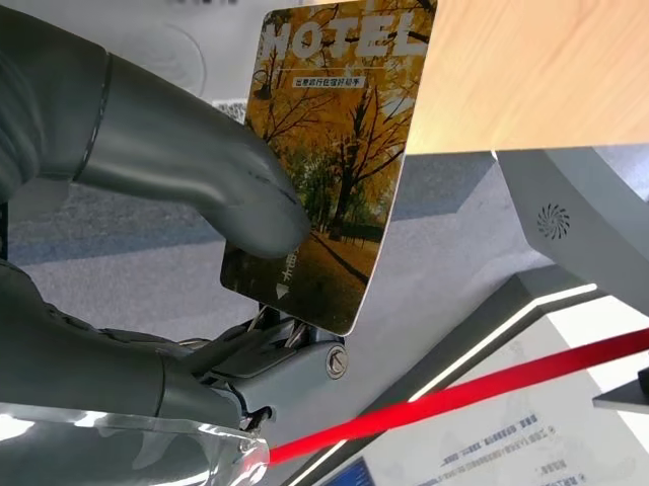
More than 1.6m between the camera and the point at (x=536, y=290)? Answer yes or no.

yes

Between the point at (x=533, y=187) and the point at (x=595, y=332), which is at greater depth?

the point at (x=595, y=332)

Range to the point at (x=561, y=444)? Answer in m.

3.12m

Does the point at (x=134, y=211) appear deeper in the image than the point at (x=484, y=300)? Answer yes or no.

no

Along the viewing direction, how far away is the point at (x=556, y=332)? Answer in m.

3.13m

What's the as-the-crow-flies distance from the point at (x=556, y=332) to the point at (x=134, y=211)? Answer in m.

2.94m

